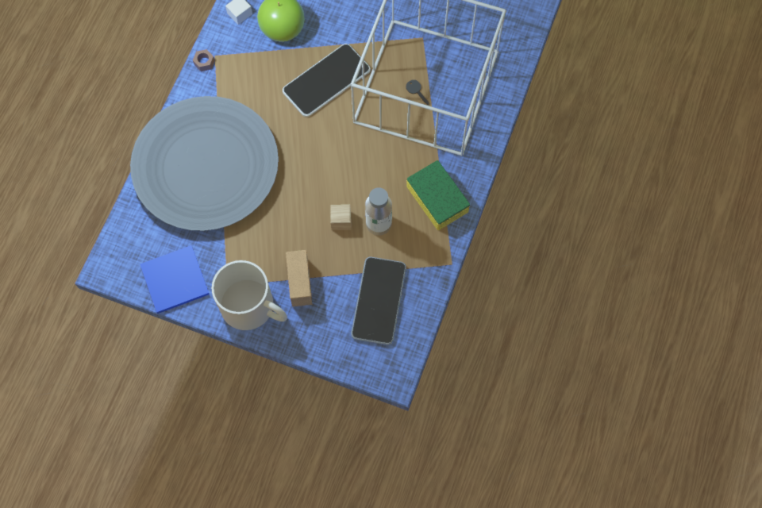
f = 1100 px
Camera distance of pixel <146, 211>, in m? 1.84 m
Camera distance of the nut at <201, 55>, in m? 1.93 m
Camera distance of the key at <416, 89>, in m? 1.92 m
